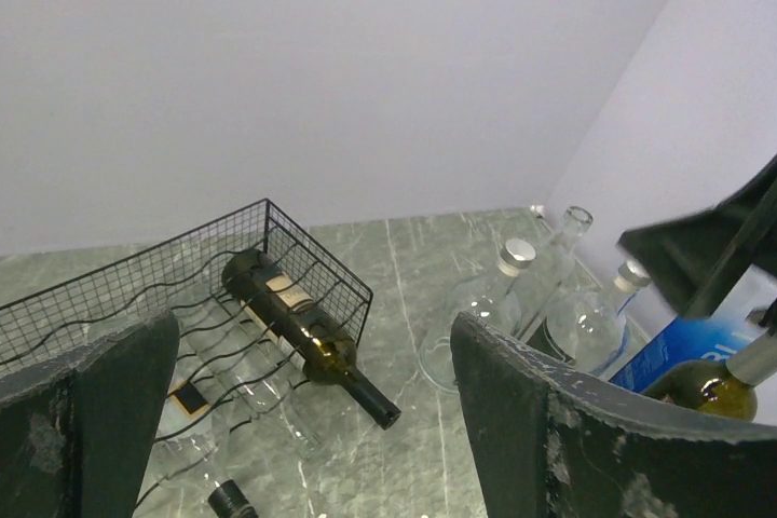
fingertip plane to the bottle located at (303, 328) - 0.213 m.
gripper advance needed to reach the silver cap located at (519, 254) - 0.230 m.
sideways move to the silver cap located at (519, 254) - 0.197 m to the right.
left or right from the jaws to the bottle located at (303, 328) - Left.
